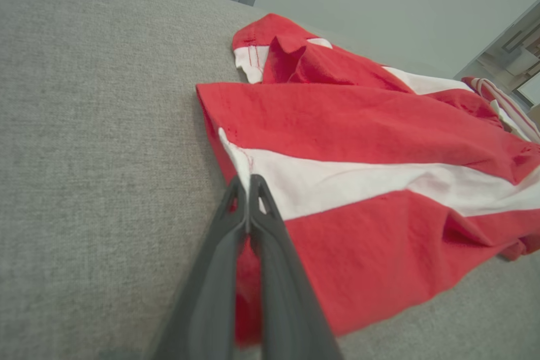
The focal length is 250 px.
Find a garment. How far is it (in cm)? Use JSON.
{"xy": [414, 190], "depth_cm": 13.8}
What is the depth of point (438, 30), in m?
0.790
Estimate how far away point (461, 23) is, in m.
0.791
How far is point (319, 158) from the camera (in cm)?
13.5
